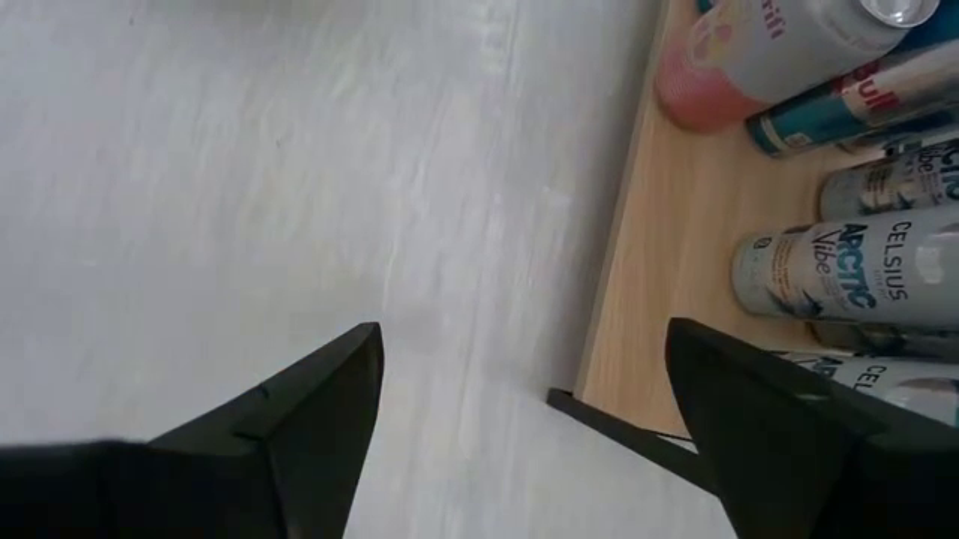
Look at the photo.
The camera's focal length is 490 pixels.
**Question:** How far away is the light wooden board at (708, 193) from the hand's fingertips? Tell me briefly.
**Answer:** 264 mm, roughly.

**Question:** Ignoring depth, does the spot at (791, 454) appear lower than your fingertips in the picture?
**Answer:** Yes.

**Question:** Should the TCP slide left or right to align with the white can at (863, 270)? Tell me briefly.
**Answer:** Looks like right.

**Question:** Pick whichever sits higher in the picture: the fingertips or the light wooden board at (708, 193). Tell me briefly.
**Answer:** The light wooden board at (708, 193) is higher in the picture.

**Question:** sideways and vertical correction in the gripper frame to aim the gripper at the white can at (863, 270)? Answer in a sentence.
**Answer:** It's 176 mm right and 26 mm down in the gripper's frame.

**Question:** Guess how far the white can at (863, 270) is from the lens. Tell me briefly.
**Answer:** The camera is 231 mm from the white can at (863, 270).

